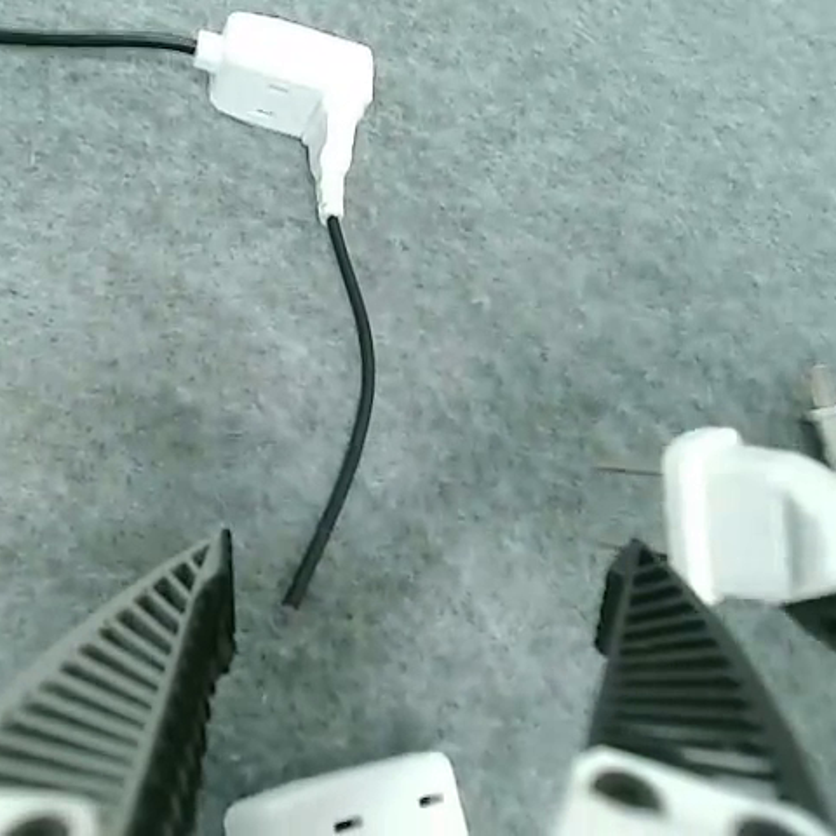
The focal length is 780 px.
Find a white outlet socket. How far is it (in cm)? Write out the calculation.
Position in the image: (345, 807)
Opposite edges: (260, 793), (457, 793)
Size in the image = 457 - 260 = 197 px
Actual size ≈ 4.2 cm
Distance from the camera = focal length * actual size / size in the image = 780 * 4.2 / 197 = 16.6 cm
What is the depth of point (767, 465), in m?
0.113
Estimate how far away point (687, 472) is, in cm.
12.0
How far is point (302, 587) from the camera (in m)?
0.194
